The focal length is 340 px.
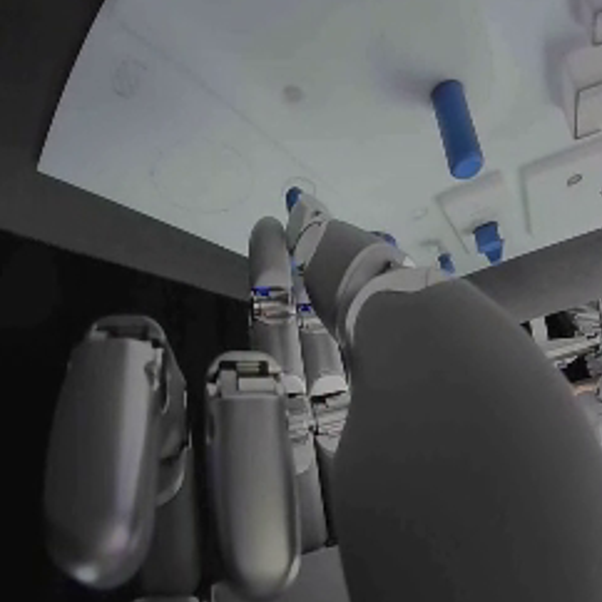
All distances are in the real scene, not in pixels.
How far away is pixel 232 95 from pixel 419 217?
16.7 cm

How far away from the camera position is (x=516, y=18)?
4.34 inches

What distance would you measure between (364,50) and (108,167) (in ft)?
0.48

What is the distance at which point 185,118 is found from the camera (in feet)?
0.53

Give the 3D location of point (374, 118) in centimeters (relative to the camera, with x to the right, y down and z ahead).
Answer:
(3.7, -8.1, 17.0)

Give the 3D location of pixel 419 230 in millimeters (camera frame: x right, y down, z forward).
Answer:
(100, -51, 274)

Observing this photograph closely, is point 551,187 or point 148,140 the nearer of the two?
point 148,140

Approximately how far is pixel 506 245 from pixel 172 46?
0.33 metres

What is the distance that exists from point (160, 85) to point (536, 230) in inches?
12.86

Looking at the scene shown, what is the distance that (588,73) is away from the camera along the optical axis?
0.359 ft

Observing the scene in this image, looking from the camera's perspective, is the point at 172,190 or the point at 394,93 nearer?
the point at 394,93

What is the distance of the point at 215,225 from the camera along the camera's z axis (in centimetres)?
24.4

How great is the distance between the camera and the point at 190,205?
220mm

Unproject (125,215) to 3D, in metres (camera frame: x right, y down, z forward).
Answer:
(-0.120, -0.047, 0.214)

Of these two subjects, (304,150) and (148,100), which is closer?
(148,100)

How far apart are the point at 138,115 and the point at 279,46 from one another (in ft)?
0.25

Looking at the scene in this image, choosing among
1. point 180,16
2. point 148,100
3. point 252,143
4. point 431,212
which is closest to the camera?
point 180,16

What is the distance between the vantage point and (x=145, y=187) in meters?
0.20

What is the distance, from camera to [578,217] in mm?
249

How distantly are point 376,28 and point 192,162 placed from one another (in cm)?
11.6

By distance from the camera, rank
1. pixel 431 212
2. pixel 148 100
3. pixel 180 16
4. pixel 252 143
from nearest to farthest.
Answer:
1. pixel 180 16
2. pixel 148 100
3. pixel 252 143
4. pixel 431 212

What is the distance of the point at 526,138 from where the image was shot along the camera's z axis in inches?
6.84

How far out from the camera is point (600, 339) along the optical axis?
1.16 m
